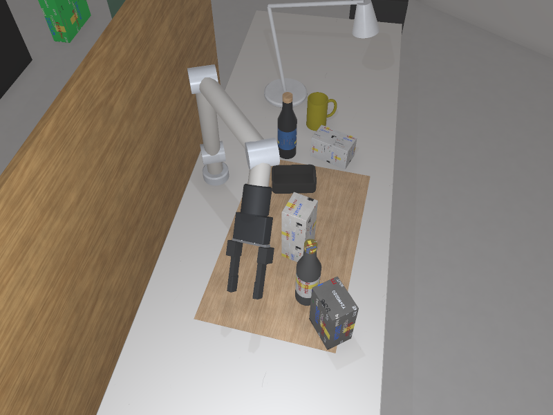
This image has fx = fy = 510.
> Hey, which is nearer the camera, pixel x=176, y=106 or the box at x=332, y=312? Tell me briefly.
The box at x=332, y=312, by the look of it.
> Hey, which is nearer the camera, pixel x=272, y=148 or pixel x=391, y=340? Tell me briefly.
Pixel x=272, y=148, by the look of it.
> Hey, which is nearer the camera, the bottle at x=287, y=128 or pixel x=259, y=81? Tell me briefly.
The bottle at x=287, y=128, by the look of it.
